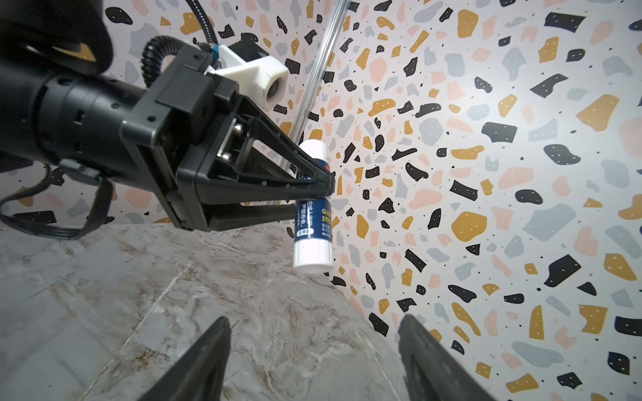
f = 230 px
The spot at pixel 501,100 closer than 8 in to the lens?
no
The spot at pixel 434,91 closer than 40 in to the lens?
yes
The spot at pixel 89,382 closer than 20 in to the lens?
yes
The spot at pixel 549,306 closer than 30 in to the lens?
yes
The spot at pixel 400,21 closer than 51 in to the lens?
yes
